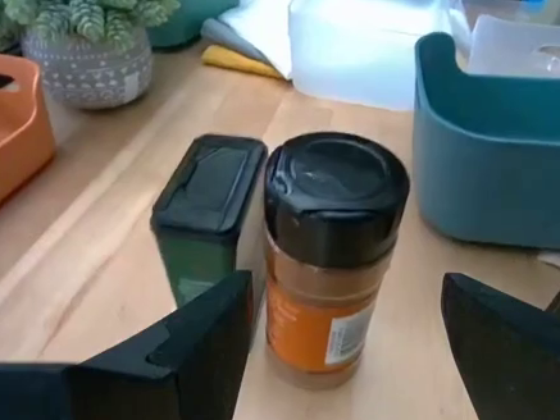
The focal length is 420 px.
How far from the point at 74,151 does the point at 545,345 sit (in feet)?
1.058

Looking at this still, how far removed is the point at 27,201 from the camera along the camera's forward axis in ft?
0.903

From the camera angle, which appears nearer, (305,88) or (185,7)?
(305,88)

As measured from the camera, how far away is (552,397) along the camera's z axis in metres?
0.062

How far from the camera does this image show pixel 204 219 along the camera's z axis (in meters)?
0.141

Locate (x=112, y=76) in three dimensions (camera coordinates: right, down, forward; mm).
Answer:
(-128, -103, 326)

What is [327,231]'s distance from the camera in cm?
11.5

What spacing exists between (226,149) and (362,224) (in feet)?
0.255

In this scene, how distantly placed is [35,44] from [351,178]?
0.288 meters

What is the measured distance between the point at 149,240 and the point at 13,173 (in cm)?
10.0

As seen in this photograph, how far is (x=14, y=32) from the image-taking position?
29.9 cm

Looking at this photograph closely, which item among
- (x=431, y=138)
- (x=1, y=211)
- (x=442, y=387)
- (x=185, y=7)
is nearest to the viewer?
(x=442, y=387)

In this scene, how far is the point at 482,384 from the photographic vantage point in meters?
0.082

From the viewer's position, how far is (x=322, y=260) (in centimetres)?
12.4

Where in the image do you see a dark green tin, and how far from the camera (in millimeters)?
(208,213), 143 millimeters

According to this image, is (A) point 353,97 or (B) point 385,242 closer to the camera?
(B) point 385,242

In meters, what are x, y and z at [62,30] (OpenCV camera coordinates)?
(-0.139, -0.115, 0.272)

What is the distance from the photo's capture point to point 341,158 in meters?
0.129

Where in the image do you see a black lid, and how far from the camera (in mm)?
(333, 256), 122 mm
